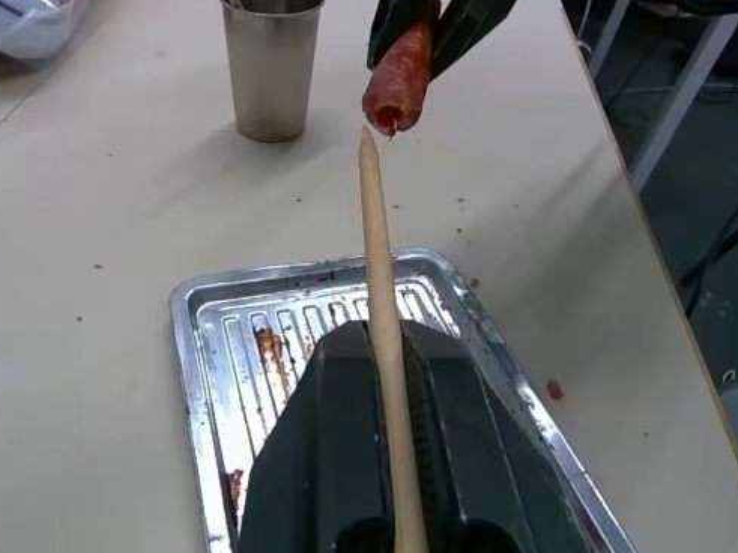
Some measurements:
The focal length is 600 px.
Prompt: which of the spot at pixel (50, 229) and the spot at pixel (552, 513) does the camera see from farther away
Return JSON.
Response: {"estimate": "spot at pixel (50, 229)"}

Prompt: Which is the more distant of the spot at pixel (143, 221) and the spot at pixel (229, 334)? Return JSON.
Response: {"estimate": "spot at pixel (143, 221)"}

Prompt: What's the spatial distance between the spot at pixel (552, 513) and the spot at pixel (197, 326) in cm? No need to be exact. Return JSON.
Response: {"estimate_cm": 22}

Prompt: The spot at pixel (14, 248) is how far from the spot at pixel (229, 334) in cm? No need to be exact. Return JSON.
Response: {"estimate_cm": 13}

